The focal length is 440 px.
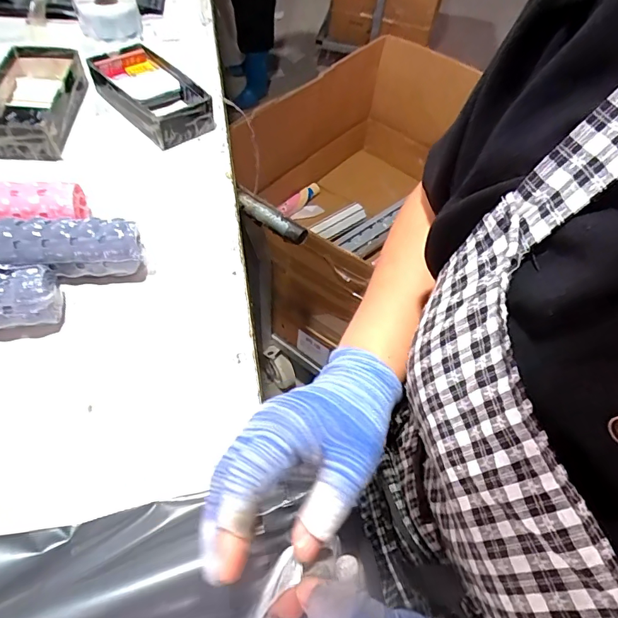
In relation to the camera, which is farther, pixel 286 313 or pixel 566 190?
pixel 286 313

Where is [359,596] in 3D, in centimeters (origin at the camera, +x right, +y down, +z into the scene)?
(2.5, 14.5, 22.5)

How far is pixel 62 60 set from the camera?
715 millimetres

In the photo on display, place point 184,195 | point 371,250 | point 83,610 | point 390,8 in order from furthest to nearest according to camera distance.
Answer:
point 390,8 > point 371,250 > point 184,195 > point 83,610

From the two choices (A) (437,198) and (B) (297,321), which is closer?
(A) (437,198)

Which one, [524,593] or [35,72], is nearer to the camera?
[524,593]

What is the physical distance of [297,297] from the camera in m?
1.042

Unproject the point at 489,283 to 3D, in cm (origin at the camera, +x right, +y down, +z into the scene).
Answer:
(8.8, -1.3, 21.8)

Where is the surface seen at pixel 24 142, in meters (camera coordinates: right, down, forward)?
(-0.395, -0.231, 0.618)

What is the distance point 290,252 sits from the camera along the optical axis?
3.102ft

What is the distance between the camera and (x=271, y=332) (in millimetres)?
1229

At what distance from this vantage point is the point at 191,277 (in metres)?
0.561

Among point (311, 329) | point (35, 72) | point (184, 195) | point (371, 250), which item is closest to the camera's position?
point (184, 195)

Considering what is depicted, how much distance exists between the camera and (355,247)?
133.7 cm

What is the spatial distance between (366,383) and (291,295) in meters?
0.781

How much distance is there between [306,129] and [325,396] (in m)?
1.230

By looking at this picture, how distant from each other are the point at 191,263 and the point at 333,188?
106.7 cm

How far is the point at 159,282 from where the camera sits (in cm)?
55.1

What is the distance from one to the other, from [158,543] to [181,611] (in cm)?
5.1

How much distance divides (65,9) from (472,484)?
3.462 ft

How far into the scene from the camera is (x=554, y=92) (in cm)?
20.0

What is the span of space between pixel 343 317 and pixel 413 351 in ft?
2.334

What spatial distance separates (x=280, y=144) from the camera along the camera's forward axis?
4.272 ft
